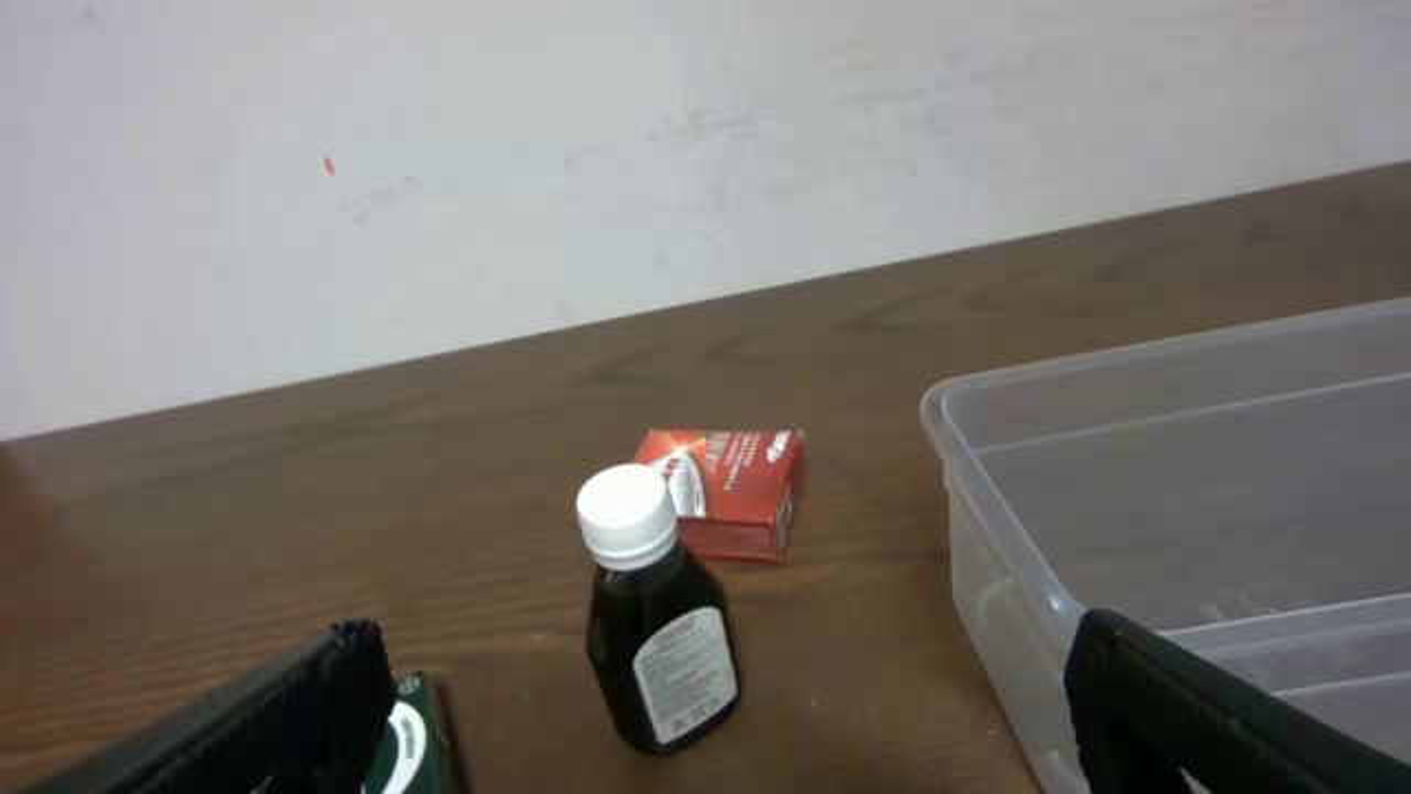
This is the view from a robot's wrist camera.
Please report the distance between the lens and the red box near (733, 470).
Approx. 35.1 cm
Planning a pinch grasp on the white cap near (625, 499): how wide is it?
Approx. 2.9 cm
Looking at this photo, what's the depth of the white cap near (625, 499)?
Approx. 22.2 cm
